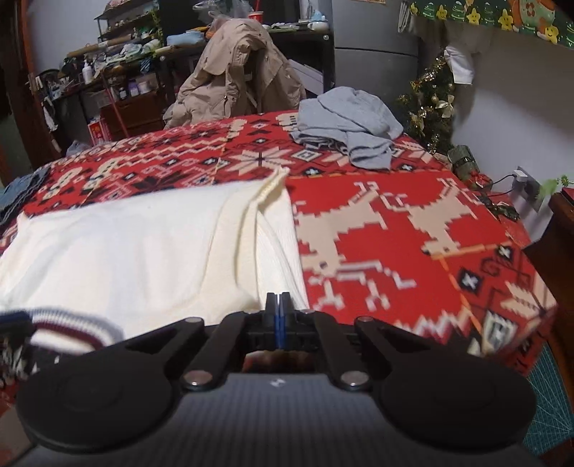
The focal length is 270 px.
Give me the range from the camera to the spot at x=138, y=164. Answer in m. About 0.419 m.
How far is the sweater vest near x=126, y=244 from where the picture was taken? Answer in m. 0.223 m from the camera.
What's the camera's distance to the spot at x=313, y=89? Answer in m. 1.386 m.
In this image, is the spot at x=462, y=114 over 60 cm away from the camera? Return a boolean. True
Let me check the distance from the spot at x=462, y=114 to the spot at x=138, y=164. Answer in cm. ~136.3 cm
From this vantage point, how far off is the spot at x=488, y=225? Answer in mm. Estimated at 216 mm.
